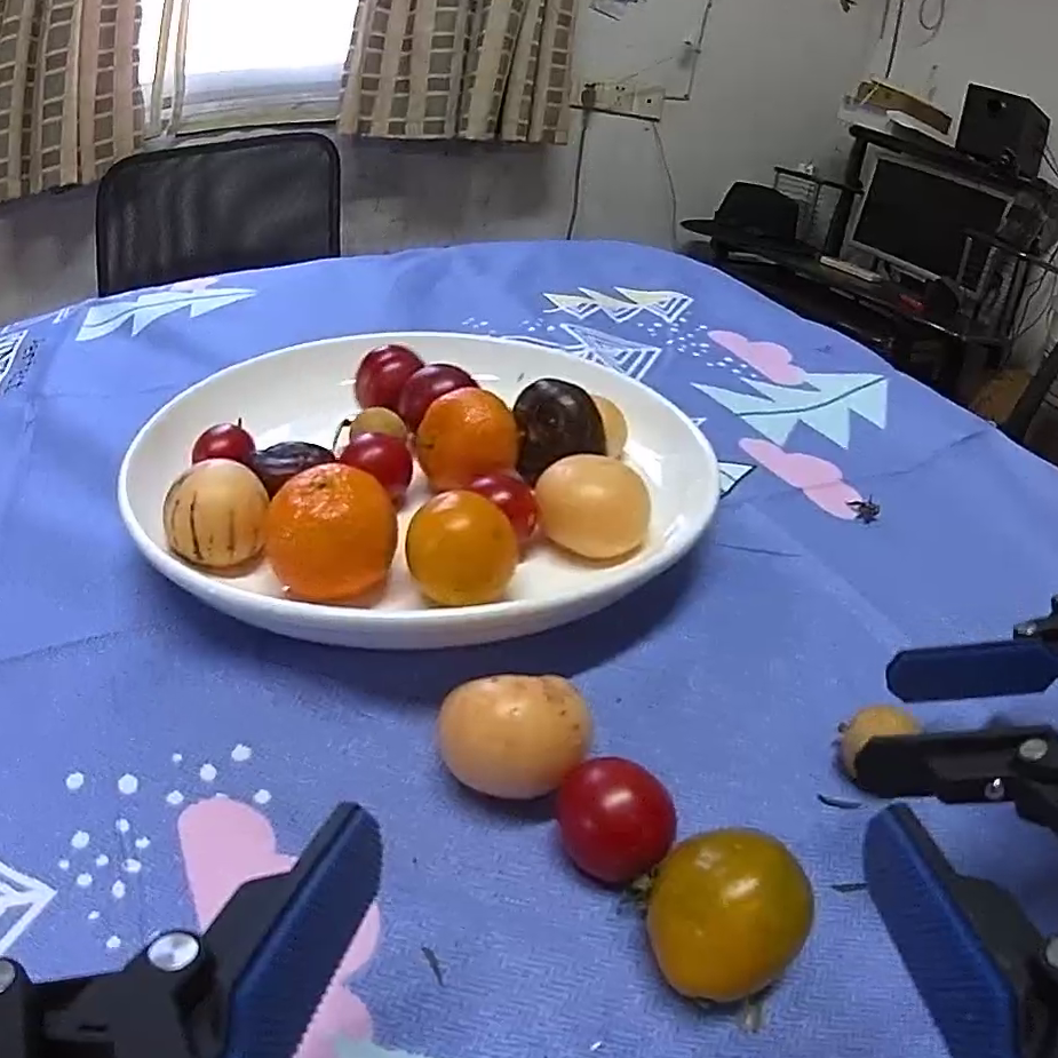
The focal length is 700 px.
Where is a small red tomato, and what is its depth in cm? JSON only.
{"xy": [617, 819], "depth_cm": 16.6}
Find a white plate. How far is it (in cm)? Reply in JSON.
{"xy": [299, 390], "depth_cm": 32.7}
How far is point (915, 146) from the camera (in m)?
1.358
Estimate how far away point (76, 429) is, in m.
0.301
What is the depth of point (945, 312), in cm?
120.5
